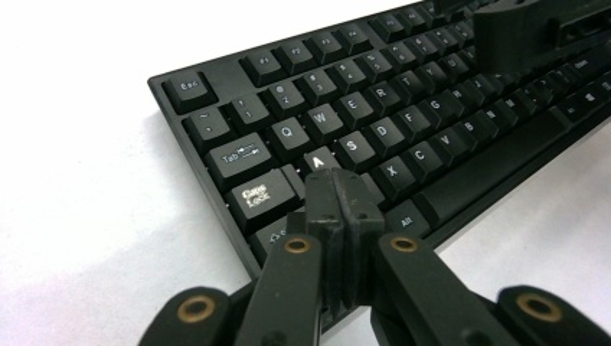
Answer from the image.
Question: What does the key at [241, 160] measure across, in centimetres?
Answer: The key at [241, 160]: about 1.8 centimetres.

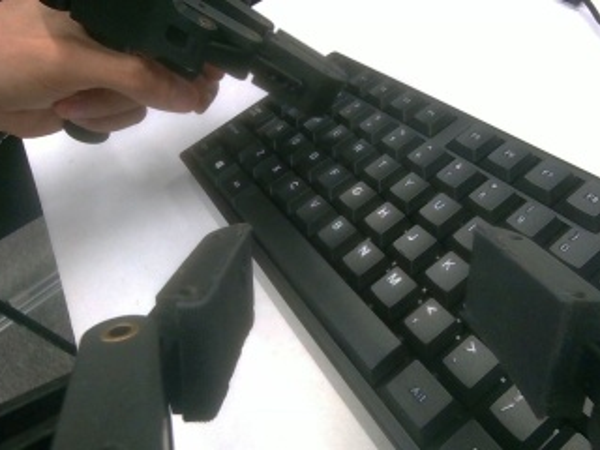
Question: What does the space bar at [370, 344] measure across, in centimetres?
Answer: The space bar at [370, 344]: about 1.7 centimetres.

